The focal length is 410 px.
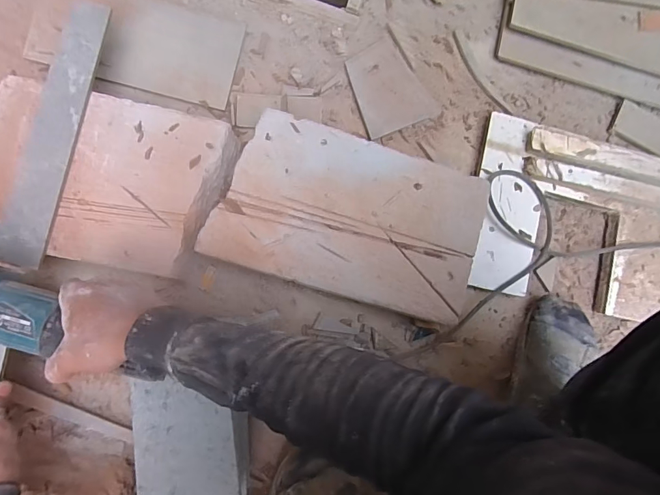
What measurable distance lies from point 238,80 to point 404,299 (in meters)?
0.39

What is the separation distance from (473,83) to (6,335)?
2.150 feet

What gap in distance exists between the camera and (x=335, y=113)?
60.2cm

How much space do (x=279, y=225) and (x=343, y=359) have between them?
24.9cm

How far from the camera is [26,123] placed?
18.88 inches

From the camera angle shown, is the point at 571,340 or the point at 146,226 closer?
the point at 146,226

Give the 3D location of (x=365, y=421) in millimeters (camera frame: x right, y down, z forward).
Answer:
(22, 108, 255)

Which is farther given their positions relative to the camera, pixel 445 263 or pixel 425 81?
pixel 425 81

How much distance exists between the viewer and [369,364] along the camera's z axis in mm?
278

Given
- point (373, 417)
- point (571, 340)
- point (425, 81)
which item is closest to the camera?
point (373, 417)

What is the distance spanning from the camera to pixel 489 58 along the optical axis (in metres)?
0.63

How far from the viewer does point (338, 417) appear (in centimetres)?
26.4

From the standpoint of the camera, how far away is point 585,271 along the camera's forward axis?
62.5cm

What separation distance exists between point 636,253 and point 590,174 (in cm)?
14.2

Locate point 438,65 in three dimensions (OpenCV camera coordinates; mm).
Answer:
(165, -277, 627)

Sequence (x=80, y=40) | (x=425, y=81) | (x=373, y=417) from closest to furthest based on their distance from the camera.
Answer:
(x=373, y=417)
(x=80, y=40)
(x=425, y=81)

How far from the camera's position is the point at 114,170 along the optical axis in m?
0.49

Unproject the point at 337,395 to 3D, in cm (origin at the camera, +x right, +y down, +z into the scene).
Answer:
(0.5, 9.5, 26.5)

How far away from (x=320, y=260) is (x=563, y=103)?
0.47 m

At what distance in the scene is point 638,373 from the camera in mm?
276

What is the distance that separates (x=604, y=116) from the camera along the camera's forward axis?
0.64 metres

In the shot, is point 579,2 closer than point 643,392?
No

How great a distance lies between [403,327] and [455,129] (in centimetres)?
30.6
